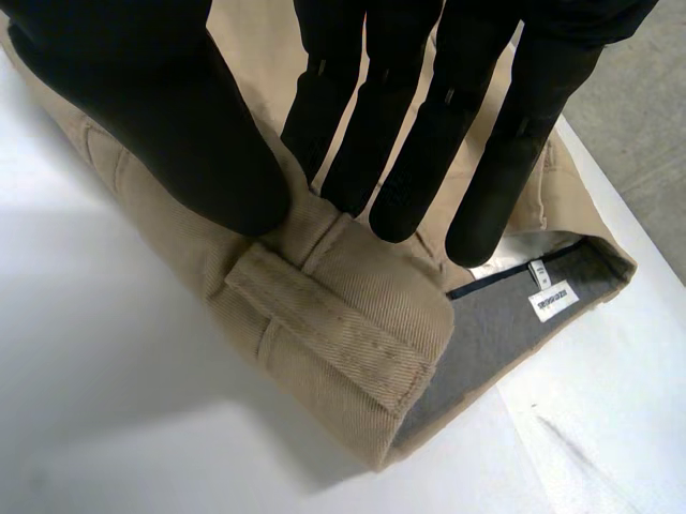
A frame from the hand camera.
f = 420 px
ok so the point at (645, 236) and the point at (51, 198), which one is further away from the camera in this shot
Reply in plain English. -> The point at (645, 236) is further.
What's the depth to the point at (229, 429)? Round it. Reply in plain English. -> I'd estimate 5 inches.
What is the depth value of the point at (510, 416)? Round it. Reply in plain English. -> That's 8 inches.
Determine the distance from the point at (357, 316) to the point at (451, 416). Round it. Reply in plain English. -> roughly 4 inches
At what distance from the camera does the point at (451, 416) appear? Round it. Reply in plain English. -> I'd estimate 7 inches.
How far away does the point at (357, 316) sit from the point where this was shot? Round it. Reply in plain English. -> The camera is 4 inches from the point at (357, 316).
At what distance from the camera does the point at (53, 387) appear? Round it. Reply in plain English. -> The depth is 4 inches.
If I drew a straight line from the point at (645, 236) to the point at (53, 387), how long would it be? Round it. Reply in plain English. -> Estimated: 27 inches.
